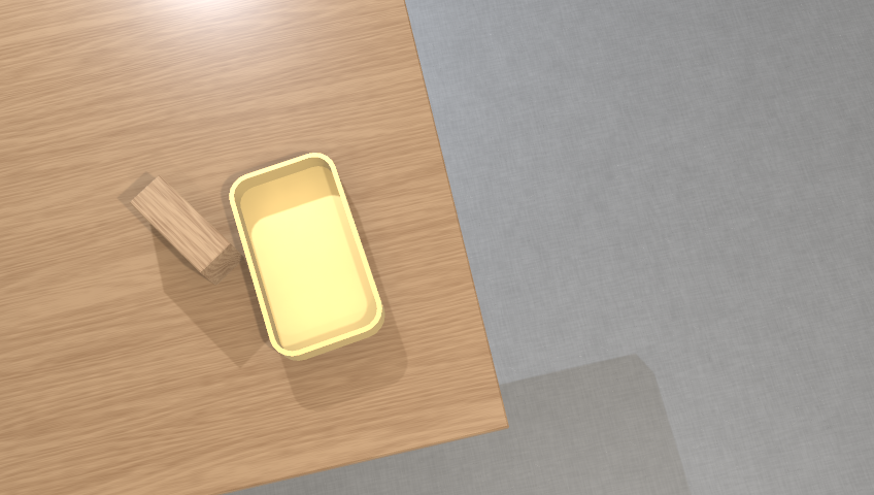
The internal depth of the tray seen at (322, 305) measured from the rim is 28 millimetres.
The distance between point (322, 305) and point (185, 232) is 178 millimetres.
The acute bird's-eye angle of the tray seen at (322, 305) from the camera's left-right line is 71°.
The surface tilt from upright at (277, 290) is 90°.
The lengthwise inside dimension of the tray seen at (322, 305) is 222 millimetres.
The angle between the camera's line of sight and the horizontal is 73°.
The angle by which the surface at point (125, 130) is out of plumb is 90°.
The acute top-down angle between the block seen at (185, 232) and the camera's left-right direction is 43°.
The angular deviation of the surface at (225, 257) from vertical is 1°.
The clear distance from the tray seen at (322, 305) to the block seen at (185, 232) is 7 millimetres.
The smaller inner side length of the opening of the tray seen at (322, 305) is 121 millimetres.
